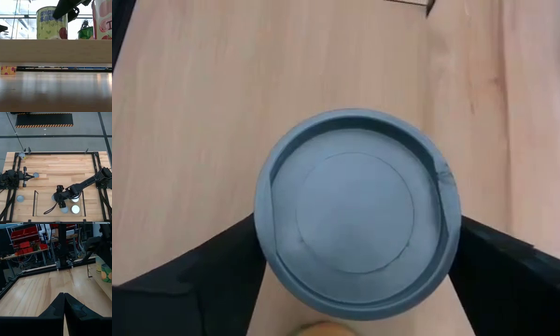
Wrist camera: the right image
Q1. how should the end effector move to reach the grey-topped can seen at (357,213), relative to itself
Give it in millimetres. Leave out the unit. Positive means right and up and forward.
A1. -1, +7, -5

